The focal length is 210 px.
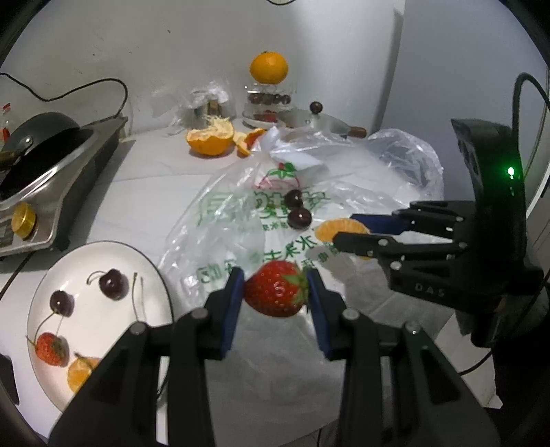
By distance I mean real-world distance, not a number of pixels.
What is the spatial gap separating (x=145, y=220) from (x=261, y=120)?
1.277 ft

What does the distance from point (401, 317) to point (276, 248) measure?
0.533 feet

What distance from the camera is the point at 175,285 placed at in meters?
0.166

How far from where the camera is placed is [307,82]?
1.962 ft

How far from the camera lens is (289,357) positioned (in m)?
0.148

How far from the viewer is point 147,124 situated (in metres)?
0.491

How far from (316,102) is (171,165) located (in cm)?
32.0

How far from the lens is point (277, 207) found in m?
0.287

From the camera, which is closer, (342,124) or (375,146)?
(375,146)

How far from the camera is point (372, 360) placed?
51 mm

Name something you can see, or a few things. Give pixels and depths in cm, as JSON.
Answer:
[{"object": "printed plastic bag", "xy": [241, 210], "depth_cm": 23.1}, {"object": "strawberry", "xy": [277, 288], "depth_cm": 9.9}]

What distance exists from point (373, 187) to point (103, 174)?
1.614 ft

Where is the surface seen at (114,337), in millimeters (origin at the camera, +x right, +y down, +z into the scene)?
(-140, 102, 126)

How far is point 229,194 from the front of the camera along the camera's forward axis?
8.57 inches

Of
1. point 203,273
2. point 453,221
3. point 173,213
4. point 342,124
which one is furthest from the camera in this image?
point 342,124

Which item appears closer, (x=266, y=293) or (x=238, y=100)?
(x=266, y=293)

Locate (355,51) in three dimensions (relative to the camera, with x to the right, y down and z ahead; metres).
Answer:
(0.307, -0.637, 0.548)

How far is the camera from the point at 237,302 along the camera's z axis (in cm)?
9.7
